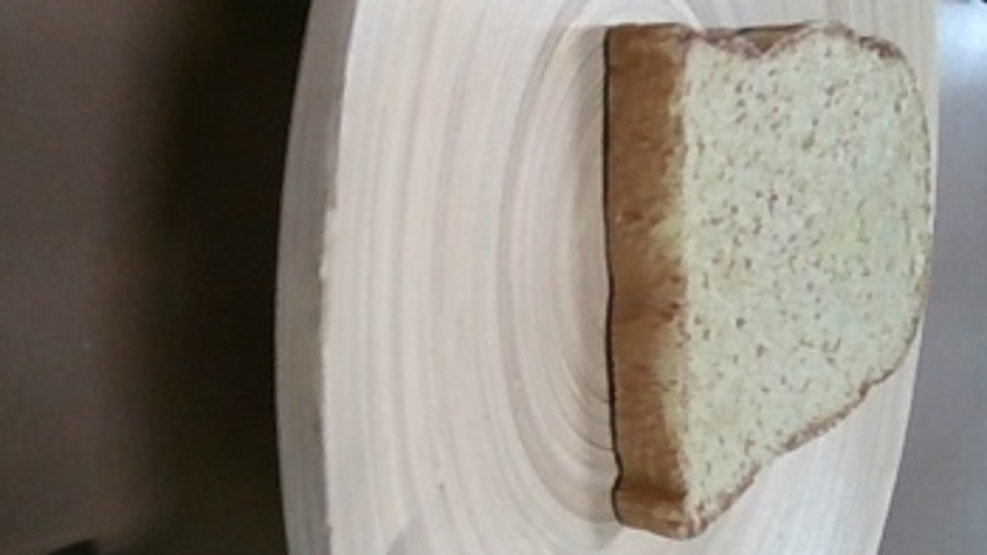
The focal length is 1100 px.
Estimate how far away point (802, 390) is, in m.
0.29
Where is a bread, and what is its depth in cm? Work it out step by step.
Position in the image: (768, 147)
Endpoints: (769, 29), (769, 463)
Size in the image = 463 − 29 = 434 px
True size ≈ 11.0 cm
Depth = focal length × true size / size in the image = 1100 × 11.0 / 434 = 27.9 cm
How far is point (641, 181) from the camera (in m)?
0.24
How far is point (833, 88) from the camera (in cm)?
29.1
